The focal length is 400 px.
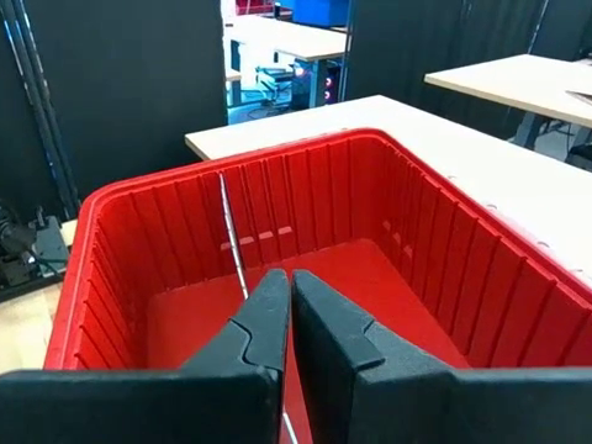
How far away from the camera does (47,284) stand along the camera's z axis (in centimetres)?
64.0

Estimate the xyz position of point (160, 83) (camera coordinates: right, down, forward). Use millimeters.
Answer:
(-354, -363, 1015)

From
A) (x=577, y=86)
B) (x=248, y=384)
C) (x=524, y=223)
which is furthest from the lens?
(x=577, y=86)

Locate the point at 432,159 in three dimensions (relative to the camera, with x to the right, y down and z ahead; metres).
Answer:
(0.326, -0.151, 1.006)

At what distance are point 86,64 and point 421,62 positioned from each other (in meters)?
1.824

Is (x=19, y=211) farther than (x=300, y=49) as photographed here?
No

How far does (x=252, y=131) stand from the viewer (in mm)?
1124

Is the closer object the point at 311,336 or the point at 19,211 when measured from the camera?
the point at 311,336

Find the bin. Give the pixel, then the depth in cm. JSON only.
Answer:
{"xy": [112, 284], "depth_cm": 46.0}

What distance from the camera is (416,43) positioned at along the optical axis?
2124 mm

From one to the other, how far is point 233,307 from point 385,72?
1.812m

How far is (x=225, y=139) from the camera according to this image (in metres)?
1.077

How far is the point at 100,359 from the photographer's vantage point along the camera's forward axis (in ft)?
1.182

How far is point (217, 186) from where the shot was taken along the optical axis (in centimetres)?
57.5

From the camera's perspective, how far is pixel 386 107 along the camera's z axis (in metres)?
1.322

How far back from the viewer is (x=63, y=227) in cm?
77.5

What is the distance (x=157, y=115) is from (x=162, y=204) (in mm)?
577

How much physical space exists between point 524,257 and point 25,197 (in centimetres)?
100.6
